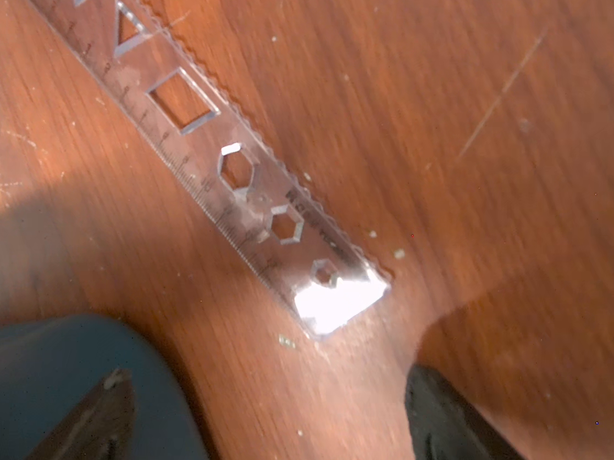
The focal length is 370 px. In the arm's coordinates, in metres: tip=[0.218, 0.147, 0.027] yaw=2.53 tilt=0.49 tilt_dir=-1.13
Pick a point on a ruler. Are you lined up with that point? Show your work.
Ruler: pixel (303, 257)
Spot straight below the gripper: (307, 346)
Gap right in the picture ~ -0.002 m
Gap up in the picture ~ 0.028 m
Picture right, in the arm's axes = (cos(yaw), sin(yaw)) = (cos(2.53), sin(2.53)) = (-0.819, 0.574)
Picture up, in the arm's axes = (-sin(yaw), cos(yaw)) = (-0.574, -0.819)
Move = gap right * picture right + gap up * picture up = -0.002 * (-0.819, 0.574) + 0.028 * (-0.574, -0.819) = (-0.014, -0.024) m
New position = tip + move = (0.218, 0.147) + (-0.014, -0.024) = (0.204, 0.123) m
Distance to move = sqrt((-0.014)**2 + (-0.024)**2) = 0.028 m
Lined up (within 0.02 m)? 0.028 >= 0.02, so no
